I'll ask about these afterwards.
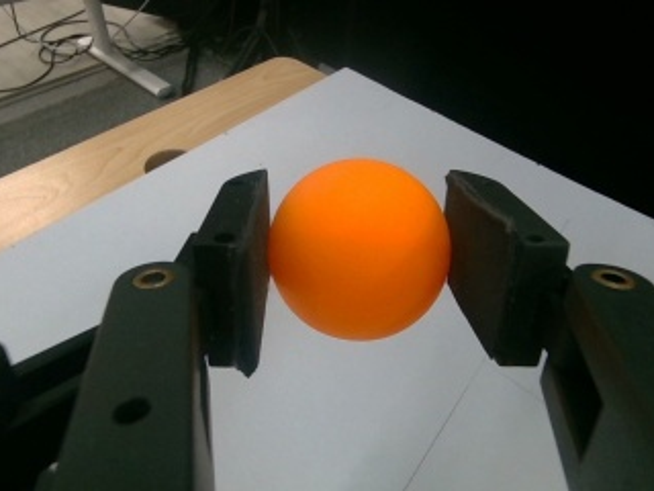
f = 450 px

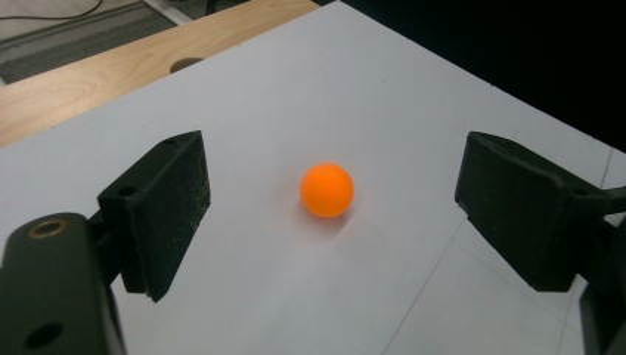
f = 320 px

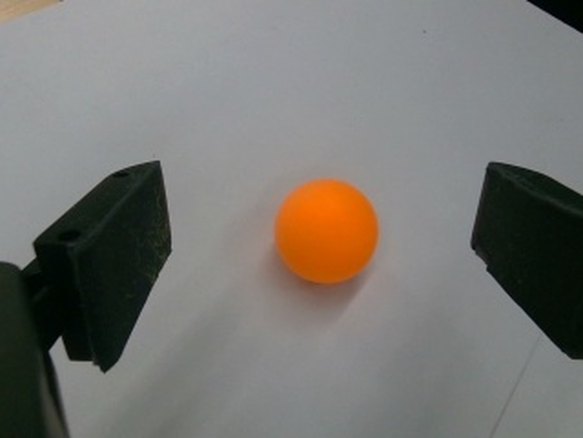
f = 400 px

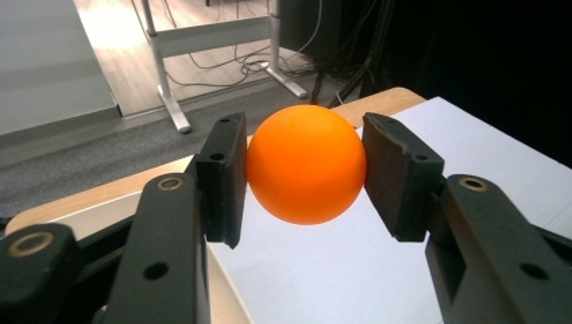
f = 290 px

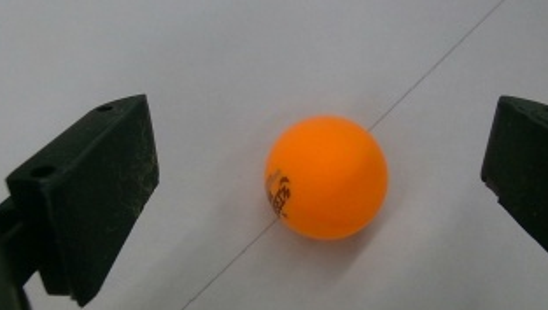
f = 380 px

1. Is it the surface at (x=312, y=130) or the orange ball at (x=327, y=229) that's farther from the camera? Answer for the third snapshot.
the surface at (x=312, y=130)
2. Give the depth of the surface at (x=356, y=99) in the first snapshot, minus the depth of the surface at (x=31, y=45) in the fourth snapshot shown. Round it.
-83 centimetres
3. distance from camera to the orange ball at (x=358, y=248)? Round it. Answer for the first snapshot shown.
roughly 10 centimetres
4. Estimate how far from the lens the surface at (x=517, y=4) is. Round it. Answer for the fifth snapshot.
roughly 18 centimetres
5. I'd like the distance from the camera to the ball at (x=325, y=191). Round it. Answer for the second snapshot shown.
roughly 22 centimetres
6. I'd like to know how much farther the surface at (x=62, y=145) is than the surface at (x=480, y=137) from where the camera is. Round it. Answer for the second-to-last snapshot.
roughly 93 centimetres
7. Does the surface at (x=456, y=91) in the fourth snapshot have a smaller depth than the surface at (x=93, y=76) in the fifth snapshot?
no
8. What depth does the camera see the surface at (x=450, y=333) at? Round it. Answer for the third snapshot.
roughly 16 centimetres
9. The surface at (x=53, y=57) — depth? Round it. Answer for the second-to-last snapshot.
roughly 139 centimetres
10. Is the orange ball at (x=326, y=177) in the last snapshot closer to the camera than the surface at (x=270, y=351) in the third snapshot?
yes
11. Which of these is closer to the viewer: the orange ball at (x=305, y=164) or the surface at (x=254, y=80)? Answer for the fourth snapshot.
the orange ball at (x=305, y=164)
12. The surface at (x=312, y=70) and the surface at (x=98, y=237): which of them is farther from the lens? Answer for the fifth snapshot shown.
the surface at (x=312, y=70)
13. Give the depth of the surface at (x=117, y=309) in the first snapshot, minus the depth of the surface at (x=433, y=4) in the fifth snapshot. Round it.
-11 centimetres
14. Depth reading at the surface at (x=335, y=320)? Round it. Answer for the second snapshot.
roughly 20 centimetres
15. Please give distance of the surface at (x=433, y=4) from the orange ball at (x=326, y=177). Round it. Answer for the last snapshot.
roughly 12 centimetres
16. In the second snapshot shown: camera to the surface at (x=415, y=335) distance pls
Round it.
roughly 21 centimetres
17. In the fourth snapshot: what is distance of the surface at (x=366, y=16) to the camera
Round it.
roughly 159 centimetres
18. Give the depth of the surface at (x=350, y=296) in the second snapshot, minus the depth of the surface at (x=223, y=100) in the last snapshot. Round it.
6 centimetres
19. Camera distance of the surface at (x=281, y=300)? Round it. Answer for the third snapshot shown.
roughly 16 centimetres
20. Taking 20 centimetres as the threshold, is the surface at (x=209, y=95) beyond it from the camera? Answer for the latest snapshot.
no
